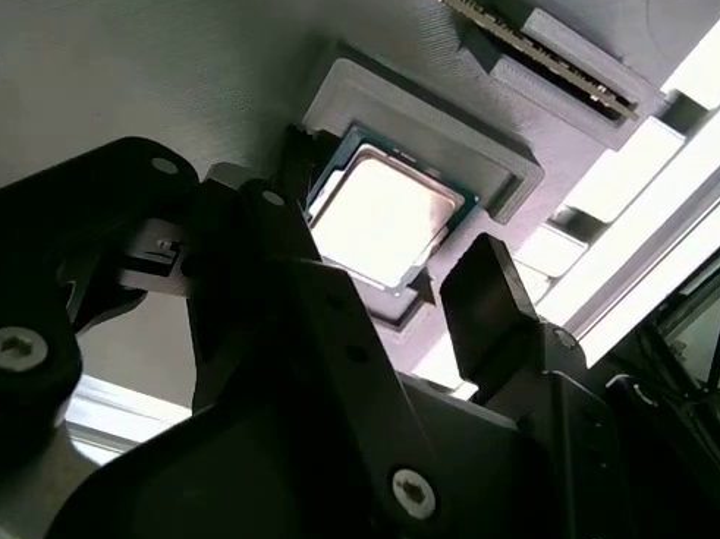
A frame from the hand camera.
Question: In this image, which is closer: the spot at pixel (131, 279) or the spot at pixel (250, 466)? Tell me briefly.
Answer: Closer: the spot at pixel (250, 466)

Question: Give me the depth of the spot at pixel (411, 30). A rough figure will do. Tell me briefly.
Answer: About 130 mm from the camera.

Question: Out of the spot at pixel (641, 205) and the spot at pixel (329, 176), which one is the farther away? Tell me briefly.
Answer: Looks like the spot at pixel (641, 205).

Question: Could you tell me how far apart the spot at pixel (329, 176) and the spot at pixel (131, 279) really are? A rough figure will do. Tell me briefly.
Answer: Somewhere around 53 mm.

